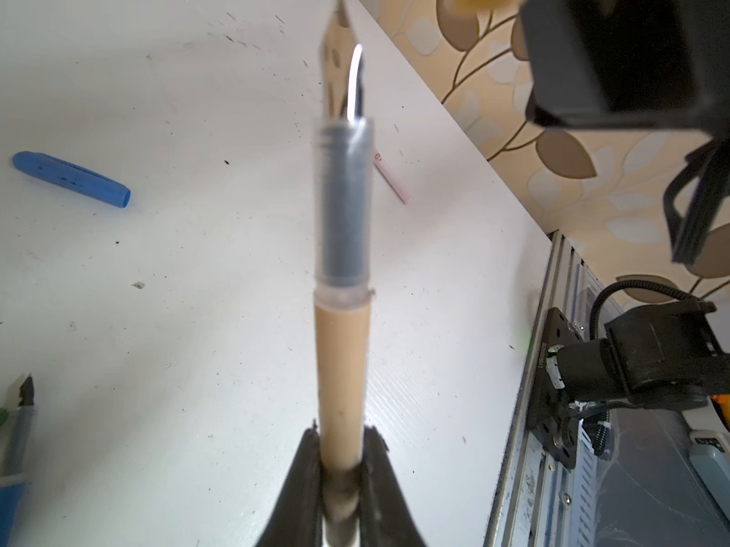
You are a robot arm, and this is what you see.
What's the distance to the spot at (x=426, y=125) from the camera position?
Approximately 48.9 cm.
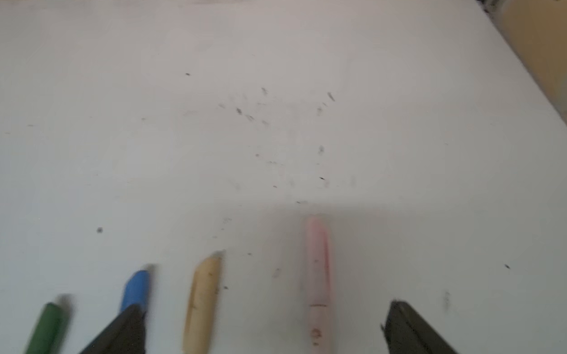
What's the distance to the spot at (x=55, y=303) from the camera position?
Approximately 20.6 cm.
